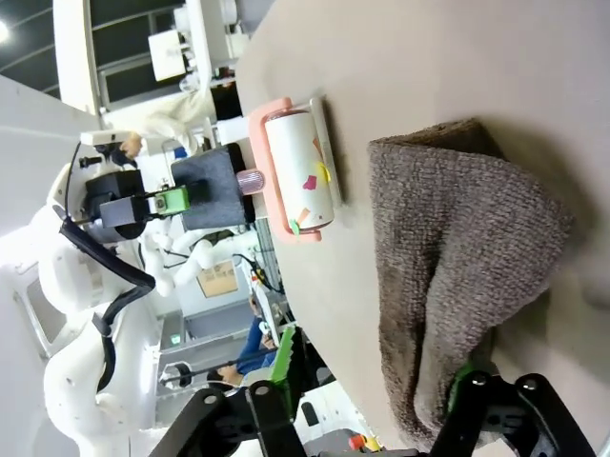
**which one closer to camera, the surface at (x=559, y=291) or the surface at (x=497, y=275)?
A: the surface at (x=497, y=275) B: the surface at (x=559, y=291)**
A

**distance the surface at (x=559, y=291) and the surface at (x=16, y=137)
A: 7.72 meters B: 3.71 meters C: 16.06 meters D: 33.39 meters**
B

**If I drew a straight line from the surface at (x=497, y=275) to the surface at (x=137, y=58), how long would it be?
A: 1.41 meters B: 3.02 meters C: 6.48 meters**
C

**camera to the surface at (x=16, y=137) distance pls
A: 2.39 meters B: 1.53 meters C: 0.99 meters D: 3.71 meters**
A

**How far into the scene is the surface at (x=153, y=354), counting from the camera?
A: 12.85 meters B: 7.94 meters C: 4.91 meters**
C

